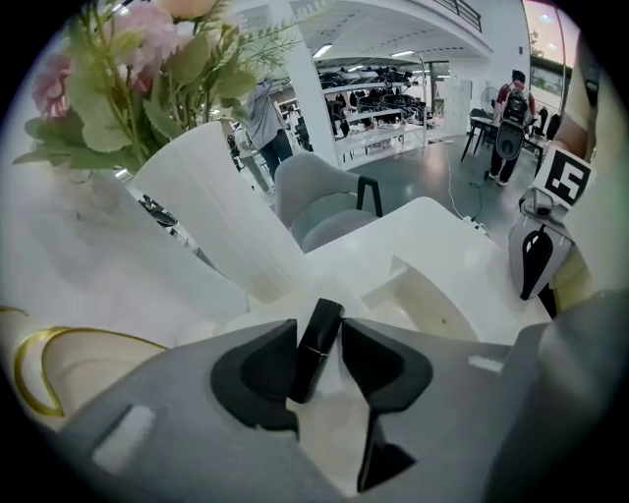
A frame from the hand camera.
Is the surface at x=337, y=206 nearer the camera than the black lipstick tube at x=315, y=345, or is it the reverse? black lipstick tube at x=315, y=345
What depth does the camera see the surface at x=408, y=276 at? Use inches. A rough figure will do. 5
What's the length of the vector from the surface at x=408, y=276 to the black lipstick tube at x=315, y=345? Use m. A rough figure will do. 0.11
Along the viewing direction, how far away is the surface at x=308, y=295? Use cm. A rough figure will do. 13
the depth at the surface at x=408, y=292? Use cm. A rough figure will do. 14
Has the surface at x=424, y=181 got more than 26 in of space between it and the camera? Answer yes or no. Yes
